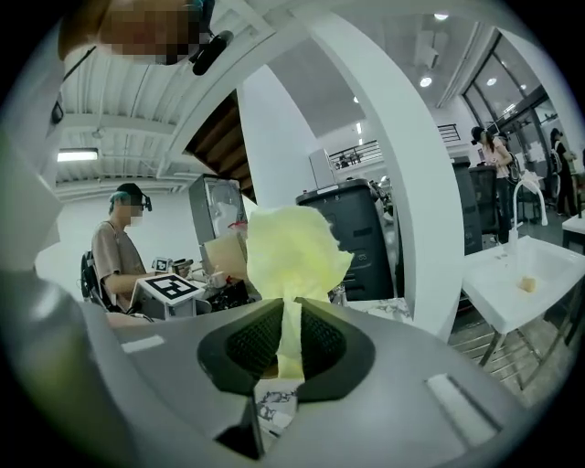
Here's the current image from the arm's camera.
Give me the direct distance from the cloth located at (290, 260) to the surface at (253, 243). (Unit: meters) 0.03
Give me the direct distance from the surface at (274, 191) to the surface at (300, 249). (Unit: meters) 1.03
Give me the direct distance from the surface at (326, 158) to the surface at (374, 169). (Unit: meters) 3.66
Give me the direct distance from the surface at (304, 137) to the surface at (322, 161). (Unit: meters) 0.71
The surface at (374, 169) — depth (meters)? 4.37
